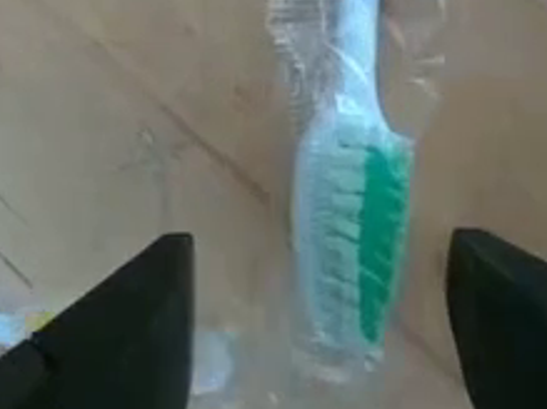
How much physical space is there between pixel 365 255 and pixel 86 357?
0.159 feet

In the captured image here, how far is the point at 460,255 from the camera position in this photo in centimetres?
10.7

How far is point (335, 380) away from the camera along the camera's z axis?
121 mm

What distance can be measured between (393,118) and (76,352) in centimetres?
5.4

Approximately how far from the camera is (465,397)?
11.5 centimetres

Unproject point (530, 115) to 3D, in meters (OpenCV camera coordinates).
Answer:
(0.032, -0.011, 0.102)

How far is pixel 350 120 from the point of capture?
0.108 m

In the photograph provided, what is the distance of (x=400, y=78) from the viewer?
10.6cm

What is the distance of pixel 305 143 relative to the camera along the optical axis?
11.1cm

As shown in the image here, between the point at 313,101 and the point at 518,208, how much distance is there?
1.19 inches

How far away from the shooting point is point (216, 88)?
0.116 m

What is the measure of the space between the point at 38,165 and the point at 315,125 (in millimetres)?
48

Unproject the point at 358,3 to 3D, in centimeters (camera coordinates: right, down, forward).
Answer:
(1.1, -2.7, 10.6)

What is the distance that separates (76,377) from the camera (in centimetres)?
6.9

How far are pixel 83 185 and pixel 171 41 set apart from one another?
2.8cm

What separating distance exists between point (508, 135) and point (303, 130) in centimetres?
2.7

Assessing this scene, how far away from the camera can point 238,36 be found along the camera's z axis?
0.370ft

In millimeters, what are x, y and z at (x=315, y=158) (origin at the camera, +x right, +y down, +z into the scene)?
(6, -6, 110)
